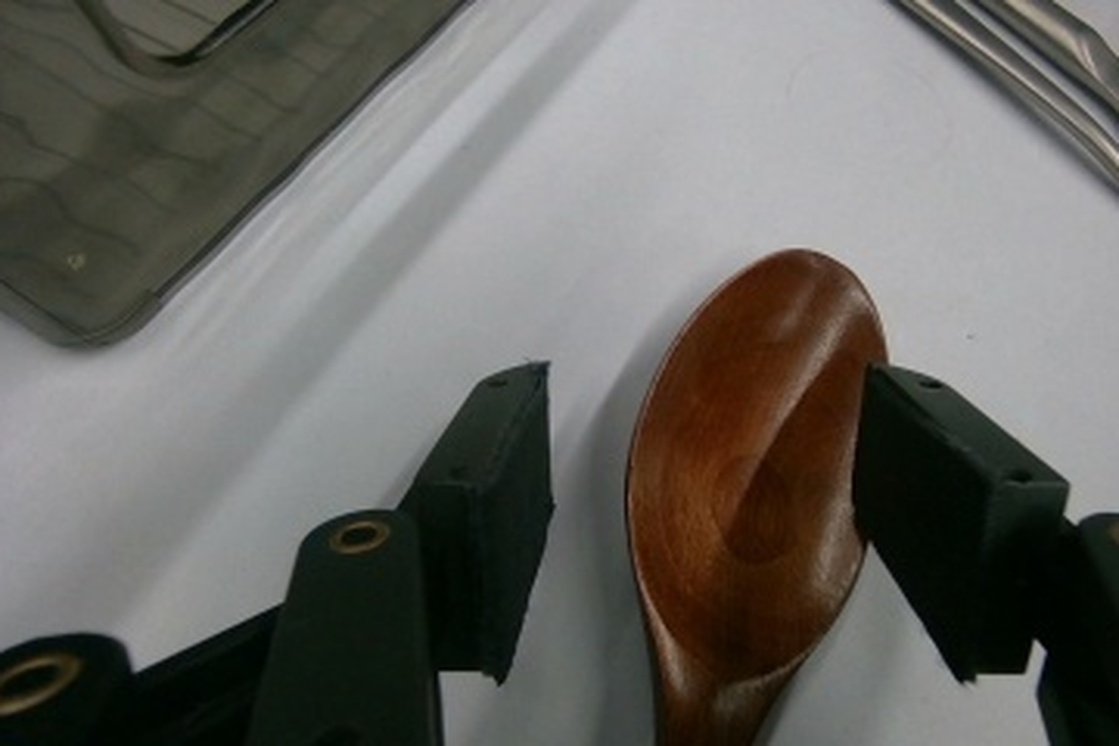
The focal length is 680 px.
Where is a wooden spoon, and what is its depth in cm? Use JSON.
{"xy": [756, 483], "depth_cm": 9.3}
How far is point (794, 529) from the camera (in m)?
0.091
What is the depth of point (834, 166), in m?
0.149
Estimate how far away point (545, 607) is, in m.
0.104
